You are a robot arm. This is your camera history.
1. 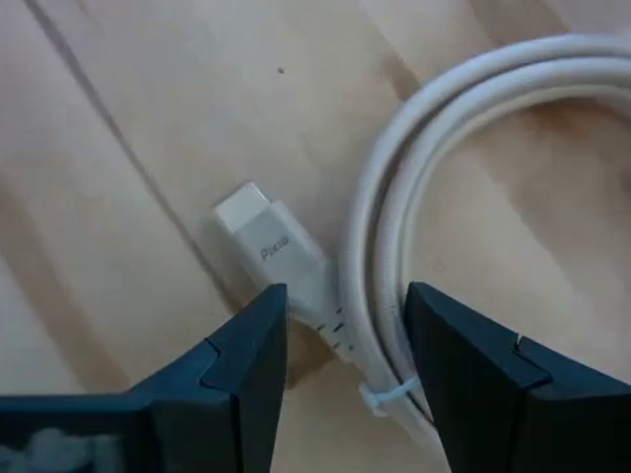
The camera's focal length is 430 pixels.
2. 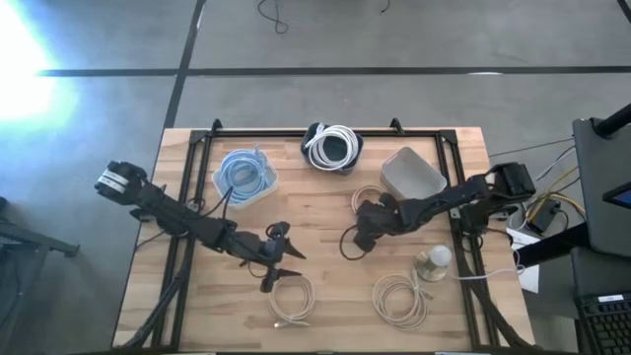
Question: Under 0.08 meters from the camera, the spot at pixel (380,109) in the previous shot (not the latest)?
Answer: no

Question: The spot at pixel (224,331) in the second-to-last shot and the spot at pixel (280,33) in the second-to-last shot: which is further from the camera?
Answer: the spot at pixel (280,33) in the second-to-last shot

